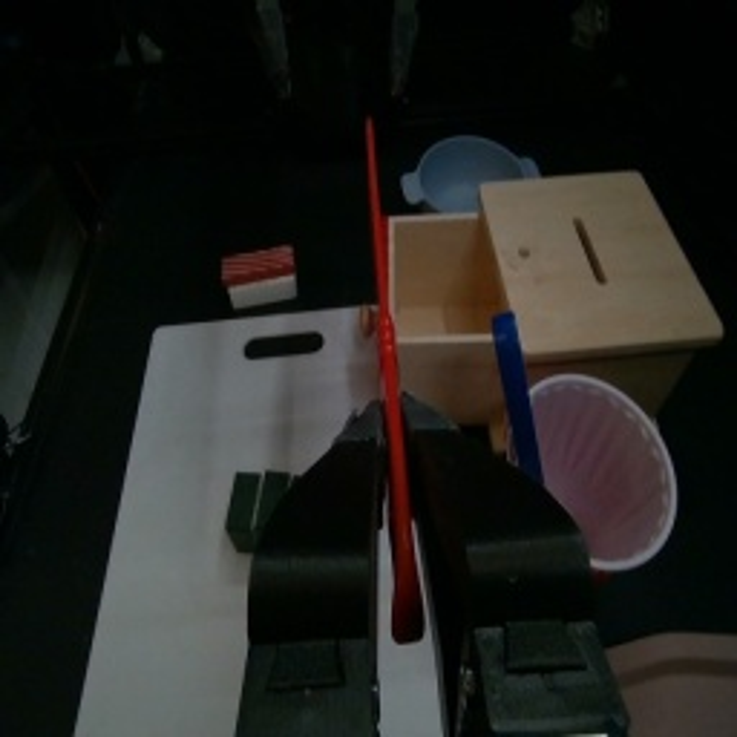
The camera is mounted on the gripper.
Is there a white board in this image? Answer yes or no. Yes
